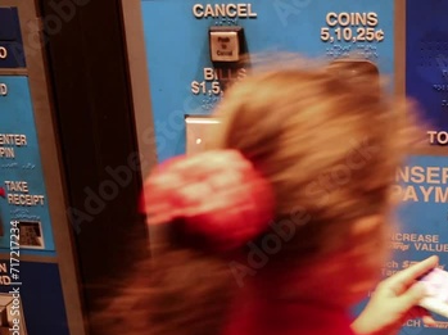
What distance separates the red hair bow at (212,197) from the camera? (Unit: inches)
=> 40.5in
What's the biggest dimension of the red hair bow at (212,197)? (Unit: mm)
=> 115mm
